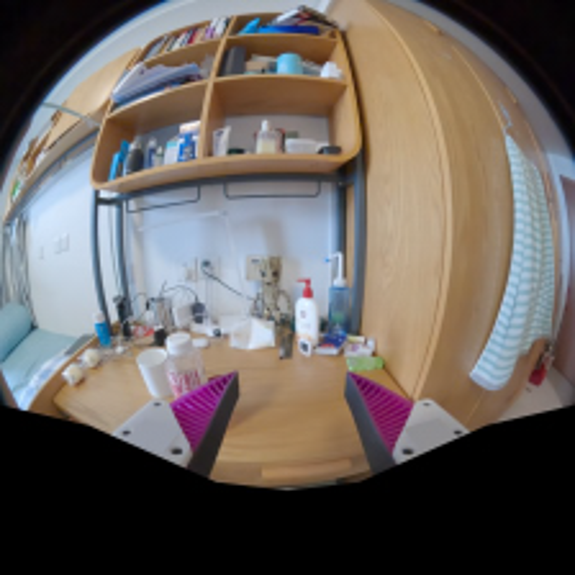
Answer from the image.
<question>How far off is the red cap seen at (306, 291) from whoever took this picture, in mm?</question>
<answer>602</answer>
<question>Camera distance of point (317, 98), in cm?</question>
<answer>53.6</answer>
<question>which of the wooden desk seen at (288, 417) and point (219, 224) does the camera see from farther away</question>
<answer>point (219, 224)</answer>
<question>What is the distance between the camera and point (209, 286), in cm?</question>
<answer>79.0</answer>
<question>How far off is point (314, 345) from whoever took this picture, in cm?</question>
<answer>59.3</answer>
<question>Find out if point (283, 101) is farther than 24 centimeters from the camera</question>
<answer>Yes</answer>
